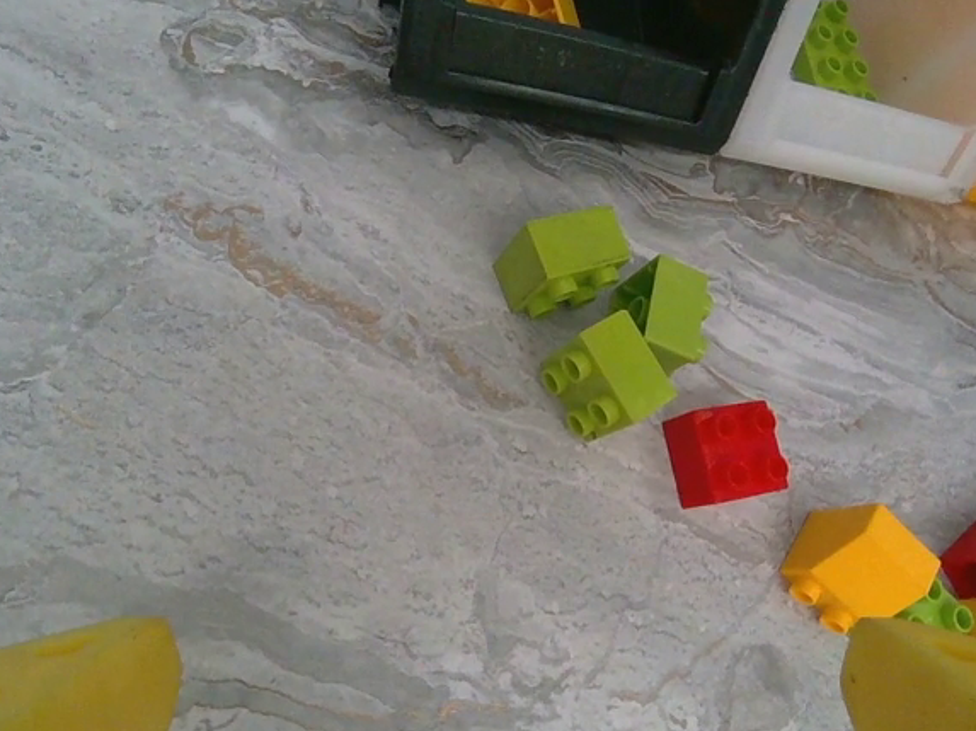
Estimate the small red plastic brick located at (724,447)'s real width, not how big it looks in the image. Close to 0.036 m.
how far apart the small red plastic brick located at (724,447) and the orange-yellow brick located at (854,564) Roughly 0.059 m.
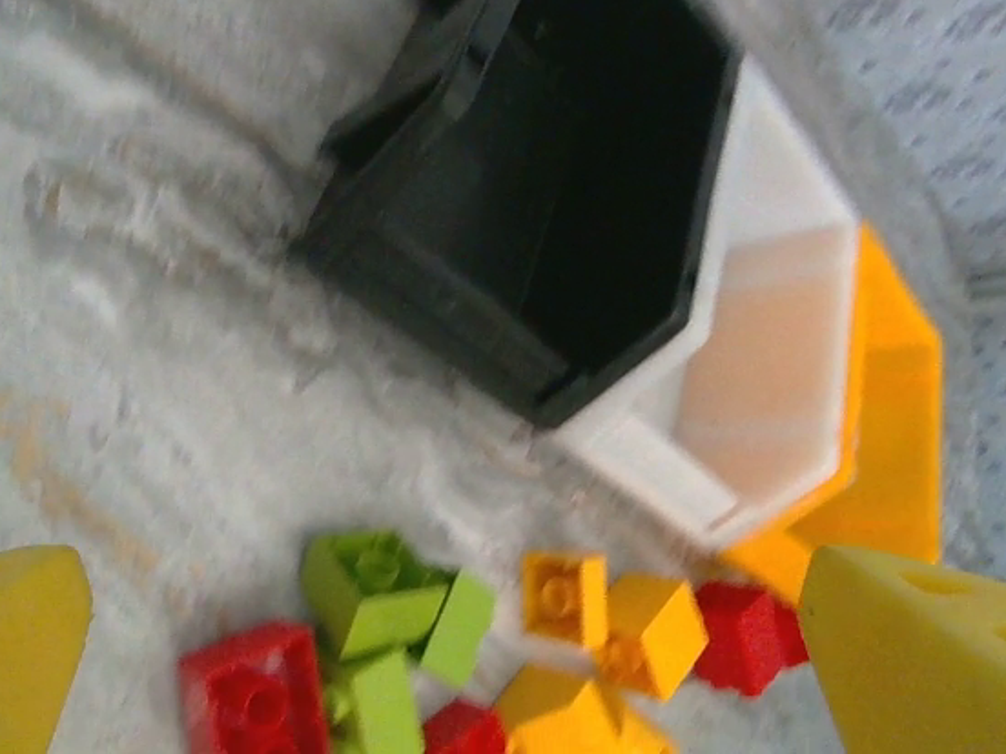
Estimate the lime green lego located at (374,598)'s real width, not how big it looks in the image. Close to 0.042 m.
how far apart the orange-yellow brick located at (564,585) and the lime green lego located at (374,598) Roughly 0.098 m.
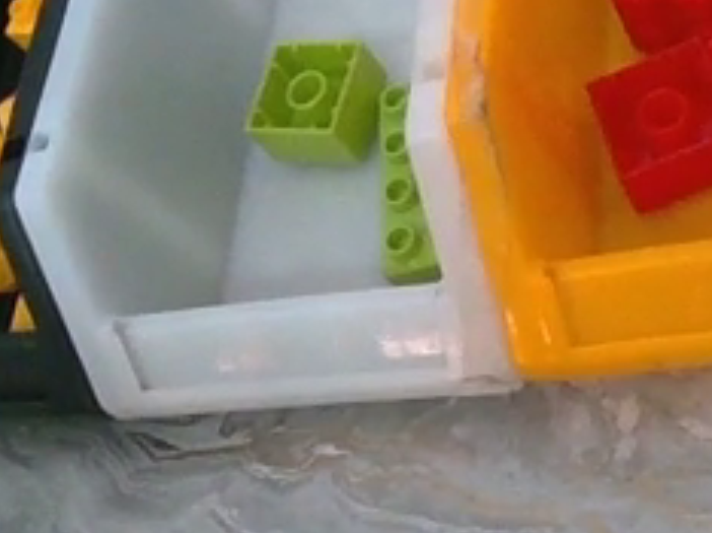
Estimate the lime-green brick located at (317,95)'s real width, not how big it looks in the image. Close to 0.037 m.
